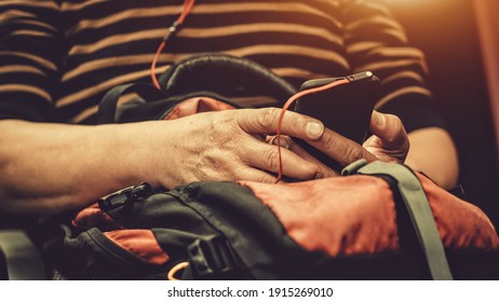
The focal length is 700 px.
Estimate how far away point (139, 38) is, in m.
0.867
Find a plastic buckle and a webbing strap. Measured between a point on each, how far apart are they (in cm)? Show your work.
Plastic buckle: pixel (212, 258), depth ≈ 56.0 cm
Webbing strap: pixel (414, 211), depth ≈ 57.0 cm
Gap in the image plane ≈ 16.8 cm
Depth gap = 57.0 - 56.0 = 1.0 cm
Distance = √(gap in the image plane² + depth gap²) = √(16.8² + 1.0²) = 16.8 cm
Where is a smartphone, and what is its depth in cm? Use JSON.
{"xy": [340, 109], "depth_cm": 65.6}
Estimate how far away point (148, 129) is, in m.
0.736
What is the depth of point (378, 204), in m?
0.568
